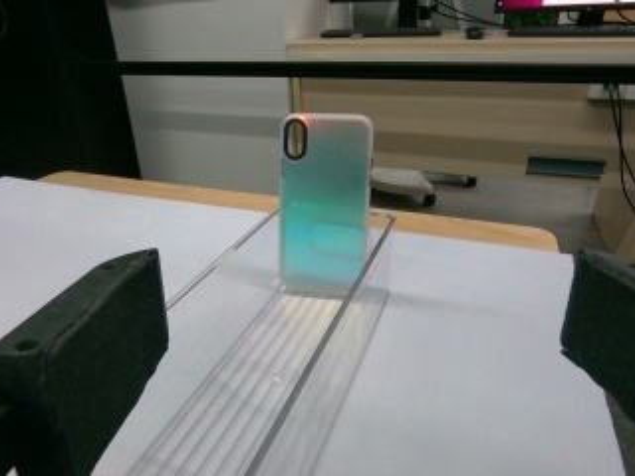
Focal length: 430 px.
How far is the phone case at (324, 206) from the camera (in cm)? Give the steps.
Physical size ~ 14.4 cm
Endpoints: (322, 292), (328, 116)
Size in the image = sqrt((328 - 322)**2 + (292 - 116)**2) = 176 px
Depth = focal length * physical size / size in the image = 430 * 14.4 / 176 = 35.2 cm
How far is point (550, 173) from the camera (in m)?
1.345
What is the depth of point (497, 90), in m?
1.286
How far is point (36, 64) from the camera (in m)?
1.423
